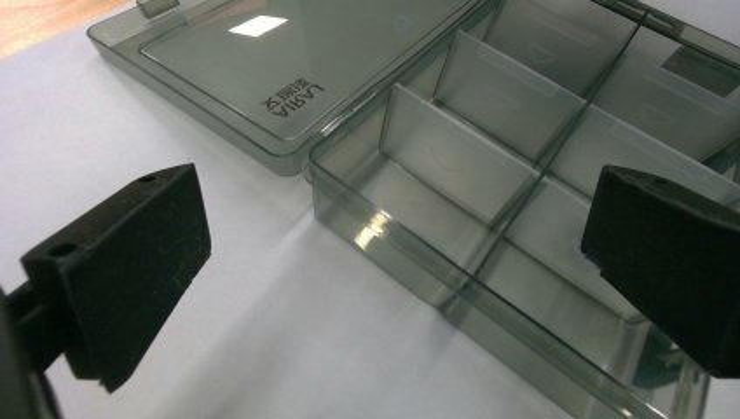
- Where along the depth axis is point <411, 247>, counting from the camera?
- About 11.6 centimeters from the camera.
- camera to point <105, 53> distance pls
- I'd say 18.6 centimeters.
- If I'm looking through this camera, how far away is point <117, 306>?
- Looks like 6.2 centimeters.
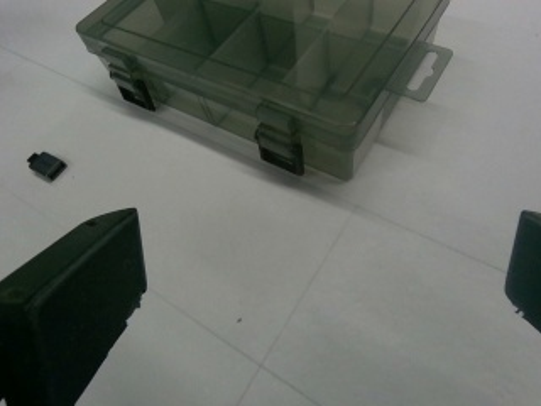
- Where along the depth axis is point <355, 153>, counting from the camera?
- About 18.2 centimeters from the camera.
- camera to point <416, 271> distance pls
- I'd say 17.4 centimeters.
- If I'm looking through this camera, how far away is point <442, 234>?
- Looks like 18.1 centimeters.
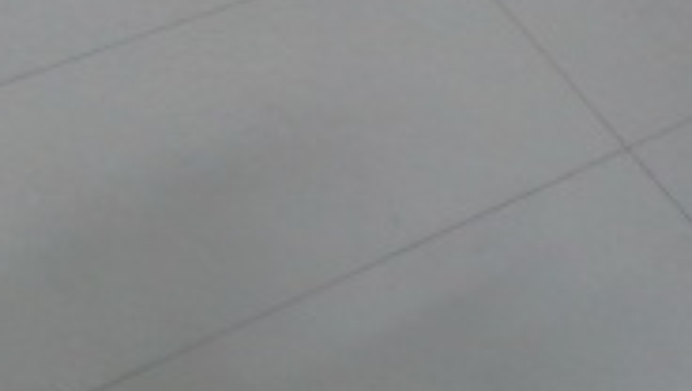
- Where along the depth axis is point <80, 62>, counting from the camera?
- About 22.4 centimeters from the camera.
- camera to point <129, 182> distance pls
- I'd say 20.4 centimeters.
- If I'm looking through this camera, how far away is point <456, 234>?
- Looks like 20.4 centimeters.
